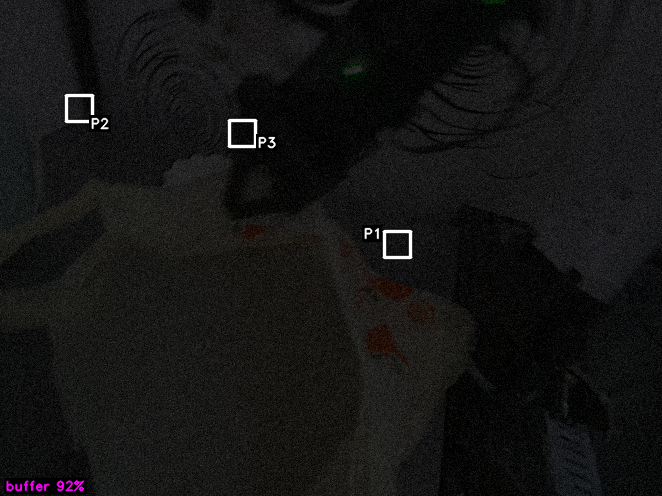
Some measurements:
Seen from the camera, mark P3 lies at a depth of 23 centimetres.
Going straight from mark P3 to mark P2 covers 72 centimetres.
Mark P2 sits 76 centimetres from the camera.
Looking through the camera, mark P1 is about 60 centimetres away.
